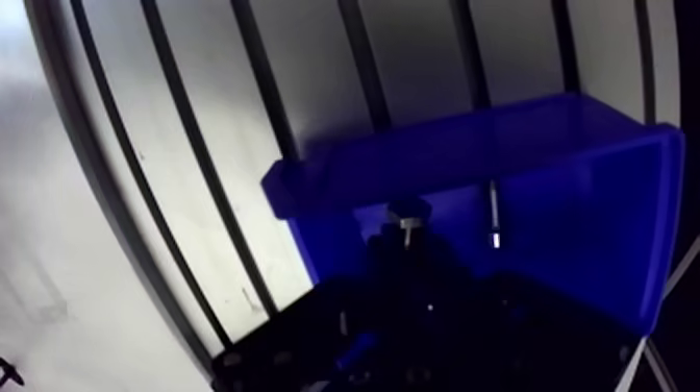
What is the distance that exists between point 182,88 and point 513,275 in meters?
0.185

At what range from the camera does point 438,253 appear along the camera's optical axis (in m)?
0.149

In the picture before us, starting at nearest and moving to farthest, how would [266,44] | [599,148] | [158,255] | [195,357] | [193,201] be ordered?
[599,148] < [266,44] < [193,201] < [158,255] < [195,357]

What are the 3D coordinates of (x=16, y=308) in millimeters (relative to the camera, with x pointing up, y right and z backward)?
(-112, -330, -305)

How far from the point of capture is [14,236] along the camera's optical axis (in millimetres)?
256

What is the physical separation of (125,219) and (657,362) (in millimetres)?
1924

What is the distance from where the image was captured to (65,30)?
0.614ft

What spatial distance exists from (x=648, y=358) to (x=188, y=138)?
200.1cm

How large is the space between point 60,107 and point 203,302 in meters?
0.167

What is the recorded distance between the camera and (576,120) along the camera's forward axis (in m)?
0.135

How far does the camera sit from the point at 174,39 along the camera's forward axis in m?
0.184

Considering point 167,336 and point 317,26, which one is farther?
point 167,336

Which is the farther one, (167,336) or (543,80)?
(167,336)

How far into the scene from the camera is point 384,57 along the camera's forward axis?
0.178m

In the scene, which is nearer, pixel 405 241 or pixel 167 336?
pixel 405 241

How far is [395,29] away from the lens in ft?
0.560

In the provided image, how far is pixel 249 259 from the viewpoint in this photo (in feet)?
0.810

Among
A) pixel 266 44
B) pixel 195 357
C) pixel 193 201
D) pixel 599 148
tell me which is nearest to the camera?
pixel 599 148

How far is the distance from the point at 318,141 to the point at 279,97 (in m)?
0.030

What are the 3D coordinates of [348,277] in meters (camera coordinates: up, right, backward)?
(-0.026, 0.004, -0.132)

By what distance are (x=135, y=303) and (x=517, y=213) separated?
0.855ft

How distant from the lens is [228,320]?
0.269m

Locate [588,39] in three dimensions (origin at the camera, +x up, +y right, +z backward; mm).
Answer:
(79, 124, -156)
